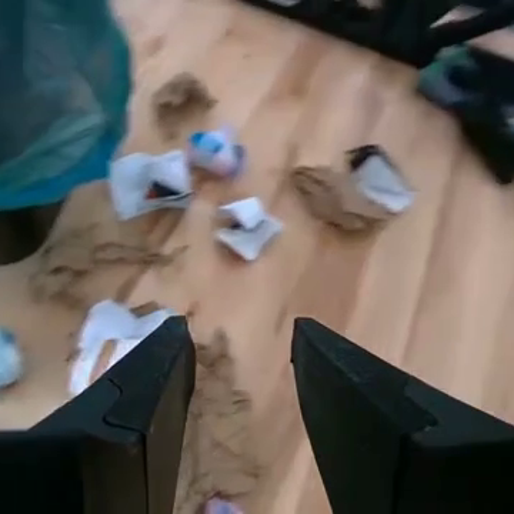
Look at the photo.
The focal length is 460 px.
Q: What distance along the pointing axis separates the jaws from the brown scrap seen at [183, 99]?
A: 0.434 metres
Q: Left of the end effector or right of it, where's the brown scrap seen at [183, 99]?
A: left
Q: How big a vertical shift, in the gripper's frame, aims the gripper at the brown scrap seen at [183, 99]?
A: 0.049 metres up
